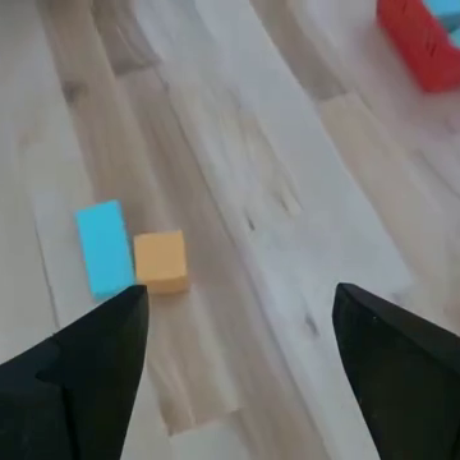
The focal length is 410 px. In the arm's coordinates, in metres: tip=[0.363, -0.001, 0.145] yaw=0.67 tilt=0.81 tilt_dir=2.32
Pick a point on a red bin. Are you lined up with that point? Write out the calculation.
Red bin: pixel (446, 68)
Spot straight below the gripper: (243, 373)
Gap right in the picture ≈ 0.146 m
Gap up in the picture ≈ 0.193 m
Picture right, in the arm's axes = (cos(yaw), sin(yaw)) = (cos(0.67), sin(0.67)) = (0.784, 0.621)
Picture up, in the arm's axes = (-sin(yaw), cos(yaw)) = (-0.621, 0.784)
Move = gap right * picture right + gap up * picture up = 0.146 * (0.784, 0.621) + 0.193 * (-0.621, 0.784) = (-0.005, 0.242) m
New position = tip + move = (0.363, -0.001) + (-0.005, 0.242) = (0.358, 0.241) m
Length of the move = sqrt((-0.005)^2 + 0.242^2) = 0.242 m
Lined up (within 0.02 m)? 0.242 >= 0.02, so no
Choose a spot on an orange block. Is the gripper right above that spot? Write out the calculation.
Orange block: pixel (160, 247)
Spot straight below the gripper: (243, 373)
Gap right in the picture ≈ -0.046 m
Gap up in the picture ≈ 0.067 m
Picture right, in the arm's axes = (cos(yaw), sin(yaw)) = (cos(0.67), sin(0.67)) = (0.784, 0.621)
Picture up, in the arm's axes = (-sin(yaw), cos(yaw)) = (-0.621, 0.784)
Move = gap right * picture right + gap up * picture up = -0.046 * (0.784, 0.621) + 0.067 * (-0.621, 0.784) = (-0.078, 0.024) m
New position = tip + move = (0.363, -0.001) + (-0.078, 0.024) = (0.285, 0.023) m
Length of the move = sqrt((-0.078)^2 + 0.024^2) = 0.082 m
Lined up (within 0.02 m)? 0.082 >= 0.02, so no
